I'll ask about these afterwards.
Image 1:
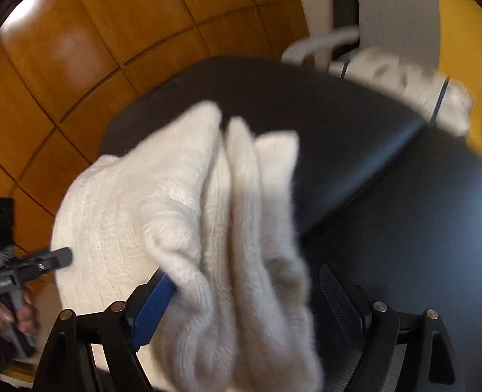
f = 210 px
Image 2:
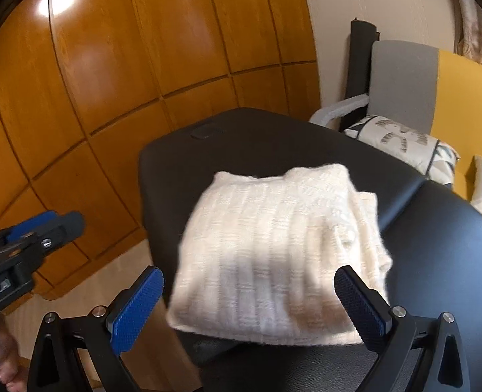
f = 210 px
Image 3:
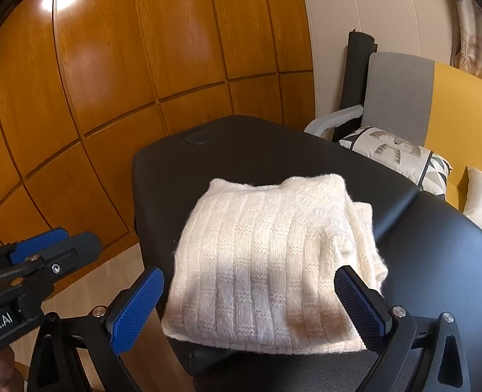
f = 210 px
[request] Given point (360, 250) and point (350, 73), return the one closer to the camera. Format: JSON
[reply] {"result": "point (360, 250)"}
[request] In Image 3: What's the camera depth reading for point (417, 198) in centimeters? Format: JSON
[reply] {"result_cm": 30.6}
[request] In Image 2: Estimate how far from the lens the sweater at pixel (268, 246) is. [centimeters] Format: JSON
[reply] {"result_cm": 20.9}
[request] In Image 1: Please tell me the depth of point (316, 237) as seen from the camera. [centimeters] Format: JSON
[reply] {"result_cm": 15.0}
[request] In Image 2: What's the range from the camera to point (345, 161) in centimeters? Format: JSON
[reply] {"result_cm": 40.8}
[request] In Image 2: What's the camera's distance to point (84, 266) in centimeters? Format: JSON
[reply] {"result_cm": 88.0}
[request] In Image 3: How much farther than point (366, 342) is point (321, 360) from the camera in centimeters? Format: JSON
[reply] {"result_cm": 9.1}
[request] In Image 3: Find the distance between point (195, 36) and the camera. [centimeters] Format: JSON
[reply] {"result_cm": 77.2}
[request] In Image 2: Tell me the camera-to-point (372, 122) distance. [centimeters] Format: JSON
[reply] {"result_cm": 70.6}
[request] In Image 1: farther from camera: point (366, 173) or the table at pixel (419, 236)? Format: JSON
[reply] {"result": "point (366, 173)"}
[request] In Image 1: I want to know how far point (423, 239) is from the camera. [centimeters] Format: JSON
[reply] {"result_cm": 11.4}
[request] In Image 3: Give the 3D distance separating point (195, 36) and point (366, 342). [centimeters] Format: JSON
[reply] {"result_cm": 114.5}
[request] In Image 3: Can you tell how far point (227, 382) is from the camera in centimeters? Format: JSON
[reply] {"result_cm": 14.8}
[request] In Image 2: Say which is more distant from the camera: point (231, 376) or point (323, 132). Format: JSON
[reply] {"result": "point (323, 132)"}
